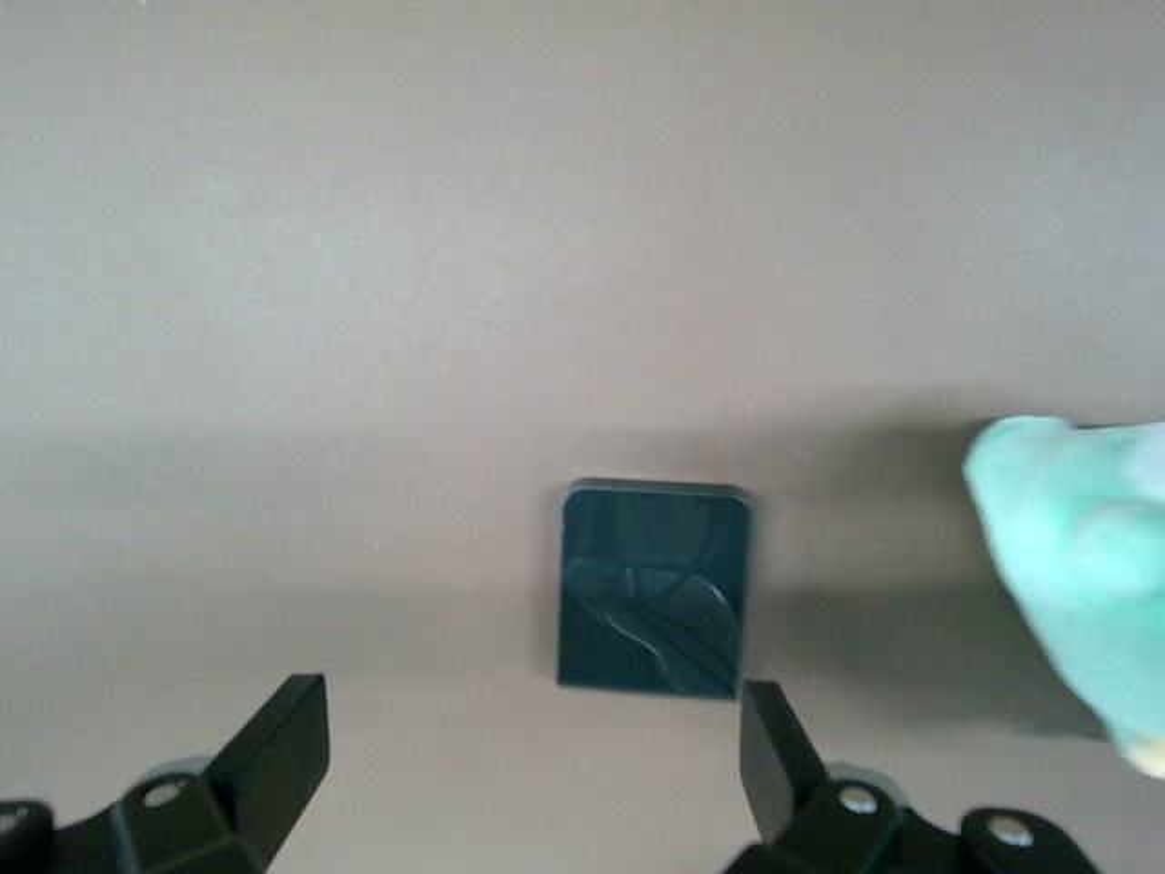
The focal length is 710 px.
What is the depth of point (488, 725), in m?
0.302
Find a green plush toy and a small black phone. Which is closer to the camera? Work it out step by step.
Green plush toy: at (1074, 563), depth ≈ 18.7 cm
Small black phone: at (652, 585), depth ≈ 27.5 cm
Compare the depths: 18.7 < 27.5
Closer: green plush toy
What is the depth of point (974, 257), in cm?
25.6
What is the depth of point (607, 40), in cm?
25.8
